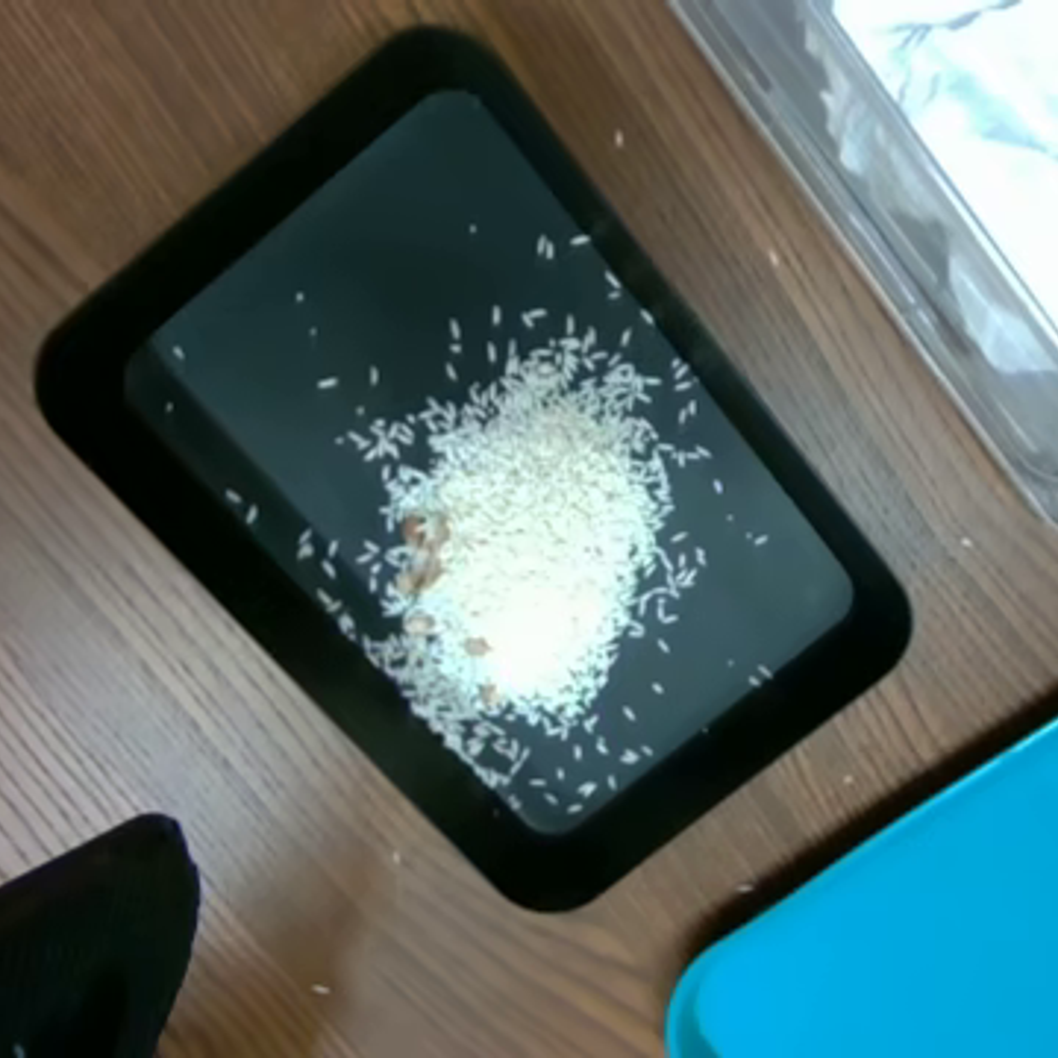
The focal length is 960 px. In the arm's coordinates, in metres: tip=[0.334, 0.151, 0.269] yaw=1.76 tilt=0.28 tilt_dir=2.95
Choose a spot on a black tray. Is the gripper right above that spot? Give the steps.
Black tray: at (362, 248)
Going straight down, the gripper lands at: (579, 483)
Gap right in the picture ≈ -0.076 m
Gap up in the picture ≈ 0.086 m
Picture right, in the arm's axes = (cos(yaw), sin(yaw)) = (cos(1.76), sin(1.76)) = (-0.188, 0.982)
Picture up, in the arm's axes = (-sin(yaw), cos(yaw)) = (-0.982, -0.188)
Move = gap right × picture right + gap up × picture up = -0.076 × (-0.188, 0.982) + 0.086 × (-0.982, -0.188) = (-0.070, -0.091) m
Goal = tip + move = (0.334, 0.151) + (-0.070, -0.091) = (0.264, 0.060) m
Length of the move = √((-0.070)² + (-0.091)²) = 0.115 m
Lined up (within 0.02 m)? 0.115 ≥ 0.02, so no
